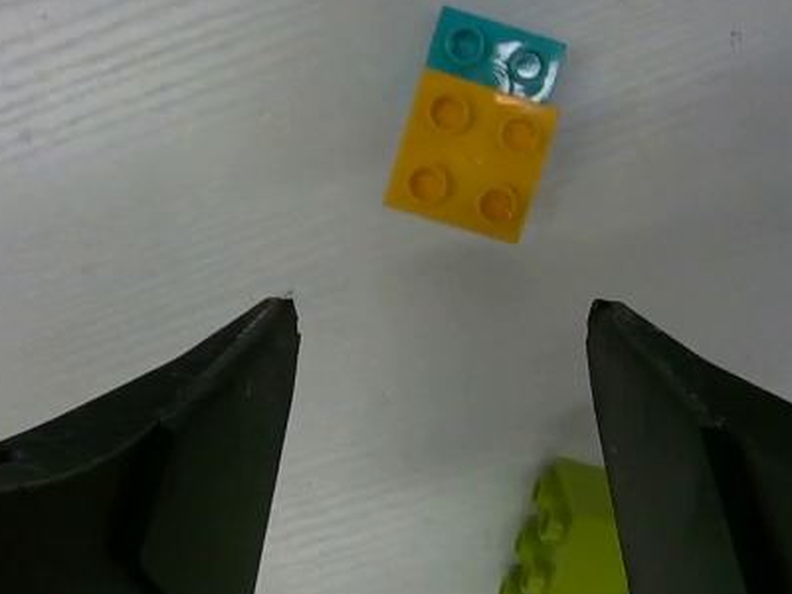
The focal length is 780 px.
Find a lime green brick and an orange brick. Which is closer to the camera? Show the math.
Lime green brick: pixel (575, 571), depth: about 19.3 cm
Orange brick: pixel (470, 157), depth: about 17.0 cm
Compare the depths: 17.0 < 19.3
Answer: orange brick
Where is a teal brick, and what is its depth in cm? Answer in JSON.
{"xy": [495, 54], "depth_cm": 18.1}
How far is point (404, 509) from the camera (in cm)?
22.3
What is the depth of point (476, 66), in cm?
18.0
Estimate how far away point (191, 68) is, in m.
0.202
